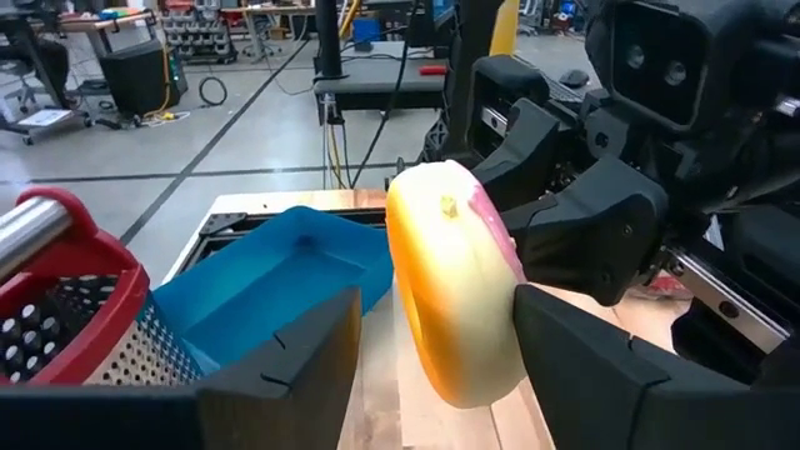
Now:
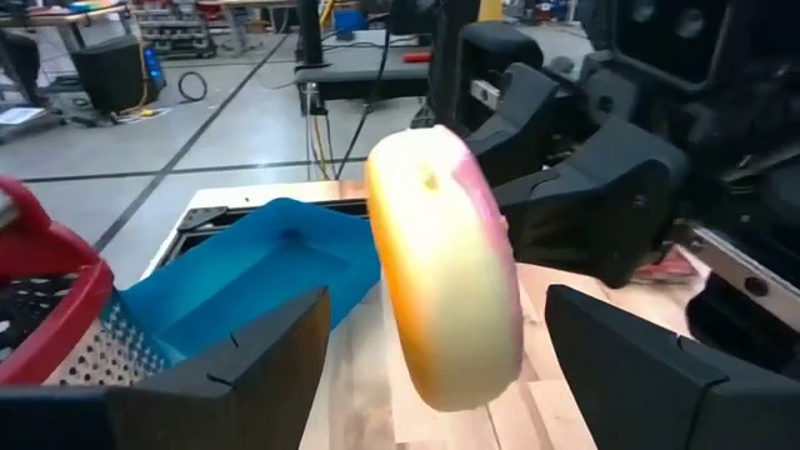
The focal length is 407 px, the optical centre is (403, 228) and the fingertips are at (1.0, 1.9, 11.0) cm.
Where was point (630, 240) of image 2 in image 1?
[620, 263]
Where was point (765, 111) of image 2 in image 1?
[748, 149]
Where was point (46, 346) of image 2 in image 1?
[94, 343]
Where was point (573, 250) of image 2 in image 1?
[569, 270]
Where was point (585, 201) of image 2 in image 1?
[580, 228]
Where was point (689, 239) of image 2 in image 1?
[672, 264]
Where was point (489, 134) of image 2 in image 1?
[496, 163]
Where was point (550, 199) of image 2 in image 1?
[548, 225]
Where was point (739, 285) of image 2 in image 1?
[714, 307]
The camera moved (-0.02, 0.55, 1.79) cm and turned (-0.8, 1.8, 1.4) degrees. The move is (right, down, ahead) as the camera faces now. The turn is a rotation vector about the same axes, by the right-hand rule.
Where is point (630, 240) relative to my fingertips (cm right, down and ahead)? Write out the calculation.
Same point in image 1: (620, 263)
Lens distortion: small
Without the rotation = (620, 263) rotated by (0.8, -1.8, -1.4) degrees = (604, 252)
Parallax in x = 604 - 630 = -26 px
Pixels from centre = 604 - 403 = 201 px
Depth = (focal length · move right - pixels from centre · move ahead) / parallax = (407 · (-0.02) - 201 · 1.79) / (-26) = (-8.14 - 359.79) / (-26) = -367.93 / (-26) = 14.2 cm
Right of the camera = (x - centre x) · depth / focal length = (630 - 403) · 14.2 / 407 = 7.9 cm
Down from the camera = (y - centre y) · depth / focal length = (240 - 228) · 14.2 / 407 = 0.4 cm
Offset = (right, down, depth) - fingertips = (7.9, 0.4, 14.2) - (1.0, 1.9, 11.0) = (6.9, -1.5, 3.2) cm
Between the fingers? no
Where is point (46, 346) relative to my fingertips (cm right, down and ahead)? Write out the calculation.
Same point in image 1: (94, 343)
Lens distortion: small
Without the rotation = (94, 343) rotated by (0.8, -1.8, -1.4) degrees = (78, 347)
Parallax in x = 78 - 46 = 32 px
Pixels from centre = 78 - 403 = -325 px
Depth = (focal length · move right - pixels from centre · move ahead) / parallax = (407 · (-0.02) - (-325) · 1.79) / 32 = (-8.14 - (-581.75)) / 32 = 573.61 / 32 = 17.9 cm
Right of the camera ≈ -15.9 cm
Down from the camera ≈ 5.3 cm
Offset = (right, down, depth) - fingertips = (-15.9, 5.3, 17.9) - (1.0, 1.9, 11.0) = (-16.9, 3.4, 6.9) cm
Between the fingers? no
